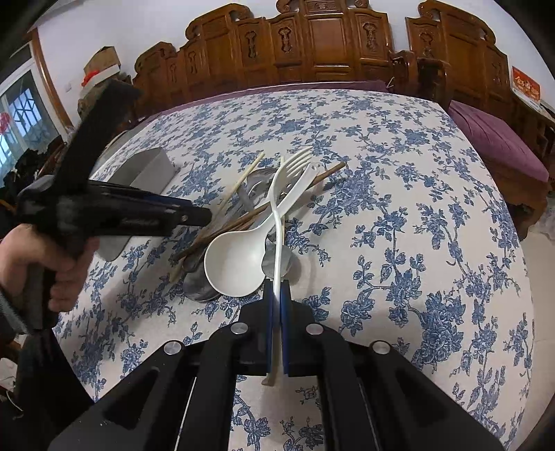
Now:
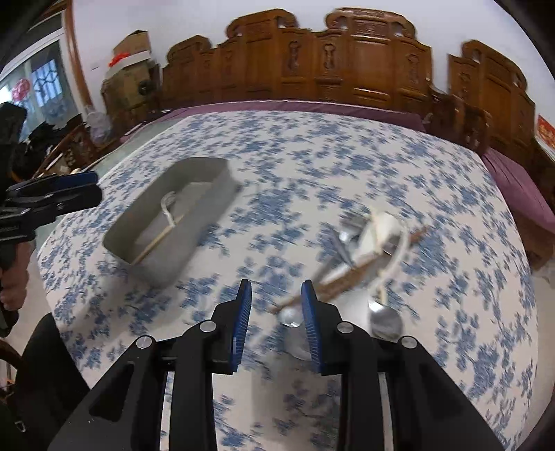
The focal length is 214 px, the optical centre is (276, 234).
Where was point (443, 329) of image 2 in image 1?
[364, 271]
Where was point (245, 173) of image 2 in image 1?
[185, 157]
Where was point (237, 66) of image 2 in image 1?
[201, 64]
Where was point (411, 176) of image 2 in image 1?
[344, 128]
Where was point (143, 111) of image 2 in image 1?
[121, 122]
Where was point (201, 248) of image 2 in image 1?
hidden
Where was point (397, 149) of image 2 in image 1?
[336, 107]
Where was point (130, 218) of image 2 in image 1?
hidden
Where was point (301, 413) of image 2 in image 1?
hidden
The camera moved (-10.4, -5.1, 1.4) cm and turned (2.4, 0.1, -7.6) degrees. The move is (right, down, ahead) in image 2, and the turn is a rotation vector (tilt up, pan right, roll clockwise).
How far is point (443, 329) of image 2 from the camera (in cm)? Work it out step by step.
Same point in image 1: (364, 271)
Lens distortion: too large to triangulate
Estimated depth ~ 15.6 cm
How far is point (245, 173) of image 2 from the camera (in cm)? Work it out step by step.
Same point in image 1: (185, 157)
Lens distortion: too large to triangulate
Estimated depth ~ 37.5 cm
